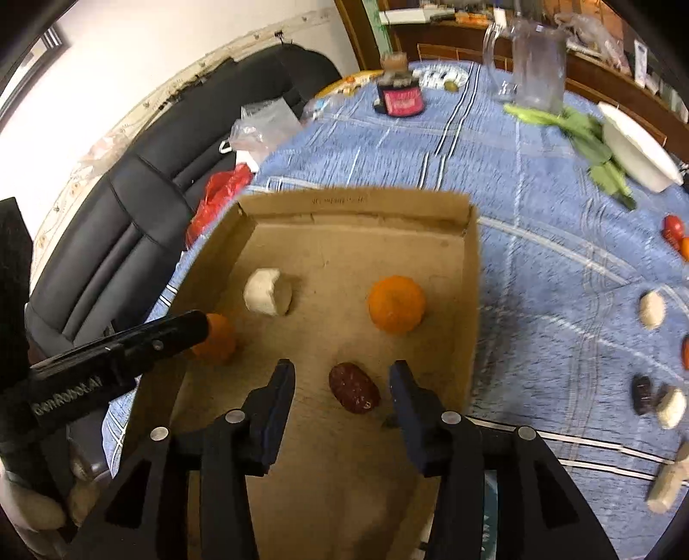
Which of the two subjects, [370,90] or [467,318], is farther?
[370,90]

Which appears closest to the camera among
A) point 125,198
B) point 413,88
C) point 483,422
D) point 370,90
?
point 483,422

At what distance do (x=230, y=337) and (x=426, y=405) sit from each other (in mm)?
141

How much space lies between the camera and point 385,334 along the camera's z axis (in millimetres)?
160

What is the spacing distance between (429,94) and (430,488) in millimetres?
459

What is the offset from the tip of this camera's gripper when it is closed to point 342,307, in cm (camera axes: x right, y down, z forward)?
(0.0, -2.9, 4.7)

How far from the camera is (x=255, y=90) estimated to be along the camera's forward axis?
2.493 ft

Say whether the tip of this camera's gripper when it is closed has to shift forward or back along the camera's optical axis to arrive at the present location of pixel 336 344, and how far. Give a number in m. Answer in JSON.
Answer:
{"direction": "forward", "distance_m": 0.036}

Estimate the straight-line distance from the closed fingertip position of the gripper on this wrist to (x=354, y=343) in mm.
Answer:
35

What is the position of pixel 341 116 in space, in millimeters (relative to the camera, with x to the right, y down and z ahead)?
(1, -248, 303)

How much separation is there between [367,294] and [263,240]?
11.8 cm

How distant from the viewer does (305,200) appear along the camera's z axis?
0.656ft

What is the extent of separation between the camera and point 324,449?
135mm

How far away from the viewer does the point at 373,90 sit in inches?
13.11

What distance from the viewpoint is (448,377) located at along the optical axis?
136mm

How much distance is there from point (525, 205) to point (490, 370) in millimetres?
141

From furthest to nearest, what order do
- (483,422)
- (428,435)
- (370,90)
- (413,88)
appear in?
(370,90) → (413,88) → (483,422) → (428,435)

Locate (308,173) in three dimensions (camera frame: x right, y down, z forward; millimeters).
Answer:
(-32, -126, 248)

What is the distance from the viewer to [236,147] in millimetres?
585

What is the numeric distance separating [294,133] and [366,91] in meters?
0.324

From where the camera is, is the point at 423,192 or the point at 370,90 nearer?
the point at 423,192

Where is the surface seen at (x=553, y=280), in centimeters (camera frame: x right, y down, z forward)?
(14.7, -1.1, 13.8)

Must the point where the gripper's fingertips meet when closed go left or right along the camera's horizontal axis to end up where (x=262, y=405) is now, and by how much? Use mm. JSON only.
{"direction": "left", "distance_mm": 27}

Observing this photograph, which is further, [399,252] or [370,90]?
[370,90]

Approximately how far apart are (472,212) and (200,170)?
944 mm

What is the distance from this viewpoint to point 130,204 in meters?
0.675

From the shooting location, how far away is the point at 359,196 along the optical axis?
0.594 feet
